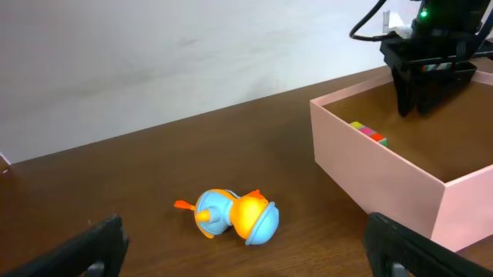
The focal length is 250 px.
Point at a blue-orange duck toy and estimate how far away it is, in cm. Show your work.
Pixel: (223, 210)
Endpoints: (194, 216), (278, 218)
Span in the image = sqrt((278 - 194)**2 + (218 - 216)**2) = 84 px
True span ~ 9.3 cm
Depth = focal length * true span / span in the image = 250 * 9.3 / 84 = 27.7 cm
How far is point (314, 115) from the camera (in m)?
0.322
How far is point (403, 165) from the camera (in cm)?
20.2
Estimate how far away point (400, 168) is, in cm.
20.7
